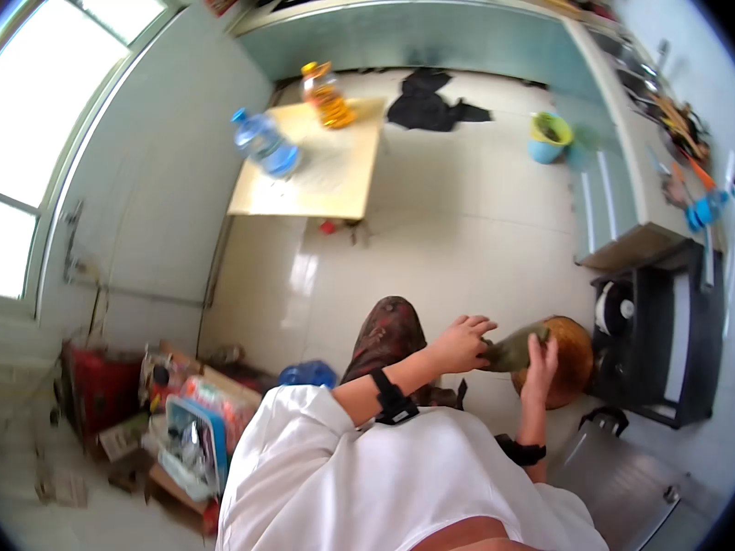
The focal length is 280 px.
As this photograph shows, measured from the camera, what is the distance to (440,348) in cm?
41.1

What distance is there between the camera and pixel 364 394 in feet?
1.222

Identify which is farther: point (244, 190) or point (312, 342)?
point (312, 342)

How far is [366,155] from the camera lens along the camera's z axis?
3.734 feet

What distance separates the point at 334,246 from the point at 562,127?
1435 mm

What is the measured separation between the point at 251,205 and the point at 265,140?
32.8 cm

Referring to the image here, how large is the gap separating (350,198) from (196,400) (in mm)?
963

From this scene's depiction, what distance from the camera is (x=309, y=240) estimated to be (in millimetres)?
1521

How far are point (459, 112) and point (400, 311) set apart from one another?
1462 millimetres

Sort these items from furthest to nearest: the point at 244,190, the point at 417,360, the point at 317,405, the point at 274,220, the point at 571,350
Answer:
the point at 274,220 > the point at 244,190 > the point at 571,350 > the point at 417,360 > the point at 317,405

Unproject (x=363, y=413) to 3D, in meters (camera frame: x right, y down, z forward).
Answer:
(-0.004, 0.196, 0.367)

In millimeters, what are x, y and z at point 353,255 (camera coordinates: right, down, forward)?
(-72, -104, 1456)

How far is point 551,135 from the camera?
3.769 ft

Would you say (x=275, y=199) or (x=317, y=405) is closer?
(x=317, y=405)

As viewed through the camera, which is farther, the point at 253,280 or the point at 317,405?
the point at 253,280

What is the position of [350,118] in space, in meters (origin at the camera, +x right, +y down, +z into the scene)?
(-0.071, -0.726, 1.165)

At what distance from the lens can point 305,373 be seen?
1235 millimetres

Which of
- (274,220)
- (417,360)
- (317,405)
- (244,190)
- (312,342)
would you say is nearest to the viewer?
(317,405)

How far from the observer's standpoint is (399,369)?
39.7cm

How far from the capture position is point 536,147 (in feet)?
4.026

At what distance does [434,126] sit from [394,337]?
141.1 cm

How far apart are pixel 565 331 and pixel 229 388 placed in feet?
4.685

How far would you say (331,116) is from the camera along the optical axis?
3.753 ft
